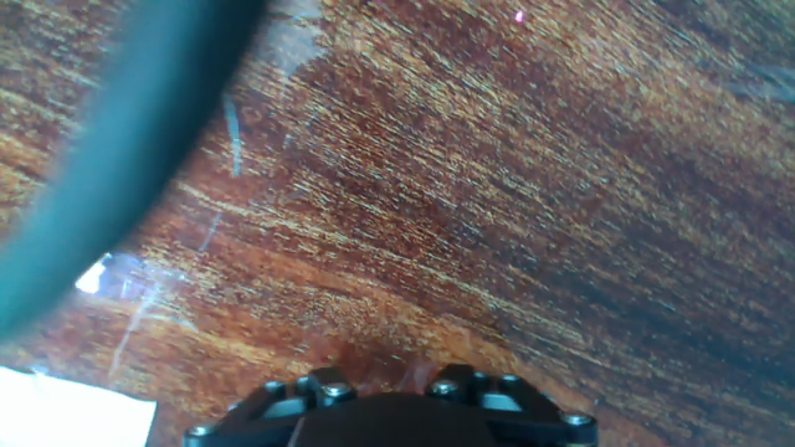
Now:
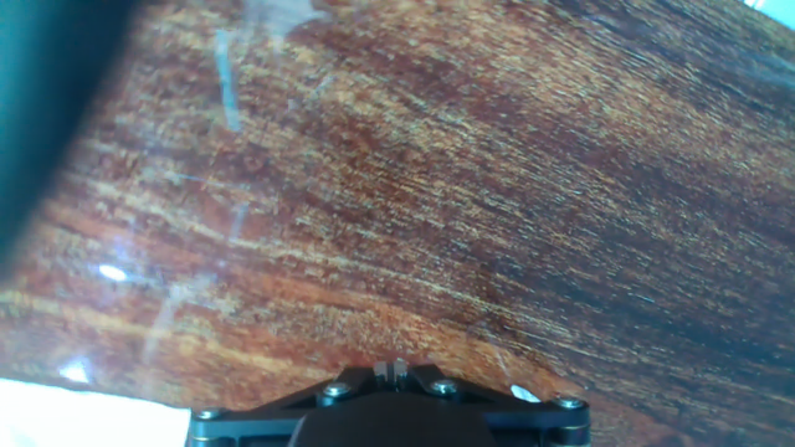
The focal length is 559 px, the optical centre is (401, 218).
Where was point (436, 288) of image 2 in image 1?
[442, 277]
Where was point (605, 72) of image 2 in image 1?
[645, 49]
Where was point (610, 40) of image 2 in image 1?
[654, 14]
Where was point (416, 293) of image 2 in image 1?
[420, 281]
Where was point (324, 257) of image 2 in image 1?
[322, 231]
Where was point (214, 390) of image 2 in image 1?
[184, 380]
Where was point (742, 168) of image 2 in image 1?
[777, 168]
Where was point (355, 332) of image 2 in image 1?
[349, 321]
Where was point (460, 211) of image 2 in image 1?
[475, 191]
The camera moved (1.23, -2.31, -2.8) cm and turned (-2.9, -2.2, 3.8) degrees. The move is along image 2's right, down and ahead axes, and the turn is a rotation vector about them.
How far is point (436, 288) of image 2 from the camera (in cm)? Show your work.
Match in image 1: (442, 277)
Lens distortion: small
With the camera's turn undone = (442, 277) rotated by (2.9, 2.2, -3.8) degrees = (466, 245)
Disparity in y = 245 - 288 = -43 px
Pixels from centre = 245 - 218 = 27 px
Depth = (focal length * move down - pixels from centre * move ahead) / disparity = (559 * (-2.31) - 27 * (-2.8)) / (-43) = (-1291.29 - (-75.6)) / (-43) = -1215.69 / (-43) = 28.3 cm
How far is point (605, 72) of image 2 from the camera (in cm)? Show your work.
Match in image 1: (645, 49)
Lens distortion: small
With the camera's turn undone = (645, 49) rotated by (2.9, 2.2, -3.8) degrees = (662, -3)
Disparity in y = -3 - 72 = -75 px
Pixels from centre = -3 - 218 = -221 px
Depth = (focal length * move down - pixels from centre * move ahead) / disparity = (559 * (-2.31) - (-221) * (-2.8)) / (-75) = (-1291.29 - 618.8) / (-75) = -1910.09 / (-75) = 25.5 cm
